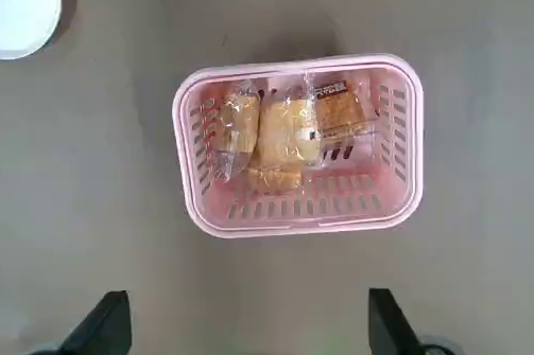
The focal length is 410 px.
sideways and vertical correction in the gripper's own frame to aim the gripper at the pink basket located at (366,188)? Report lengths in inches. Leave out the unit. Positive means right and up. 5.2, -1.8
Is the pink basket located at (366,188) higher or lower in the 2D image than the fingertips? higher
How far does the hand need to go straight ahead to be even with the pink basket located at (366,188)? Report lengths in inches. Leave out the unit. 15.8
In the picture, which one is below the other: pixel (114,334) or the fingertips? pixel (114,334)
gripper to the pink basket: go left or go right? right
